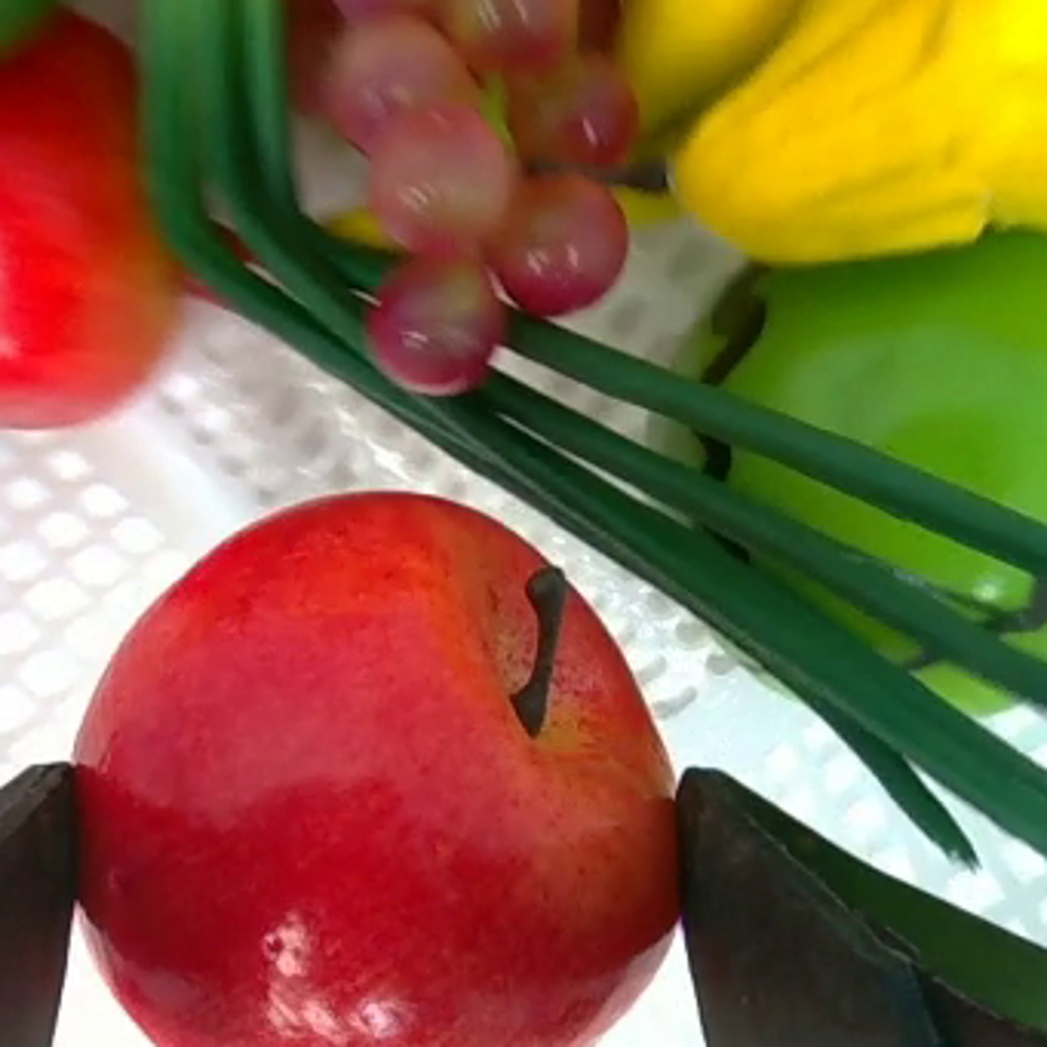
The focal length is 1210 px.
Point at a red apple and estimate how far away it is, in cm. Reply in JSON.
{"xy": [376, 891], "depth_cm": 12.0}
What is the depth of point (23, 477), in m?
0.247
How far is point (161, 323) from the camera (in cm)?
21.5
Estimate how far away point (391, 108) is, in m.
0.157
